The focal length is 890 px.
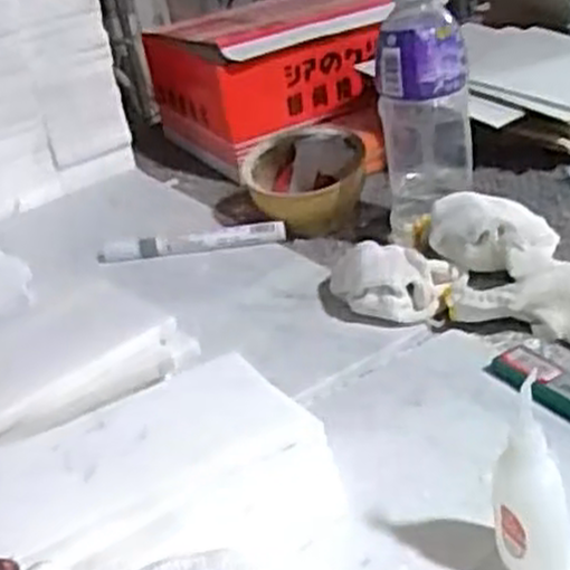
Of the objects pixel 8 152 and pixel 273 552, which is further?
pixel 8 152

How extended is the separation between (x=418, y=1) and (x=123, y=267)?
1.003 ft

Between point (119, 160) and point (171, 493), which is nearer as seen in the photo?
point (171, 493)

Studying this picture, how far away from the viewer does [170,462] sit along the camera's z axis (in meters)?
0.388

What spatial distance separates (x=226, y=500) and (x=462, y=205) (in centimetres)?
28.6

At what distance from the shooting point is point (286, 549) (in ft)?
1.300

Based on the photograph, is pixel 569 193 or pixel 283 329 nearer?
pixel 283 329

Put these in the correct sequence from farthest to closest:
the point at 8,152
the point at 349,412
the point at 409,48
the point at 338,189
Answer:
1. the point at 8,152
2. the point at 338,189
3. the point at 409,48
4. the point at 349,412

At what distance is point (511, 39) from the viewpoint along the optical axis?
2.944 feet

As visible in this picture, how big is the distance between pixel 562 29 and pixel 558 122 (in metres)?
0.226

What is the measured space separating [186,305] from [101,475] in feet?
0.902

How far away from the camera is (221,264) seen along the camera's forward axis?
0.701m

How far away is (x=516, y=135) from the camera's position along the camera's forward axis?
2.415 feet

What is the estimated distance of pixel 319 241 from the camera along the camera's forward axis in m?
0.725

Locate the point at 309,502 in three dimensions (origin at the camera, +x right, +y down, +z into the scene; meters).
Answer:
(0.011, 0.100, 0.406)

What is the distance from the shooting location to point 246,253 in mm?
707

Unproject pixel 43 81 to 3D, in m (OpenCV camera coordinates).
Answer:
(-0.214, -0.181, 0.835)

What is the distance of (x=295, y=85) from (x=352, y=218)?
0.540 feet

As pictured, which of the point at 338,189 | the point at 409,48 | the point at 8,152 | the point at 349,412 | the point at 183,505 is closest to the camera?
the point at 183,505

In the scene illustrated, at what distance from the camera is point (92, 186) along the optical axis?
2.853 ft

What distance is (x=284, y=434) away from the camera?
0.401 m

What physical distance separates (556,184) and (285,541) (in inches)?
17.82

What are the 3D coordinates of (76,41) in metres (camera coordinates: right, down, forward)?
(-0.184, -0.215, 0.833)
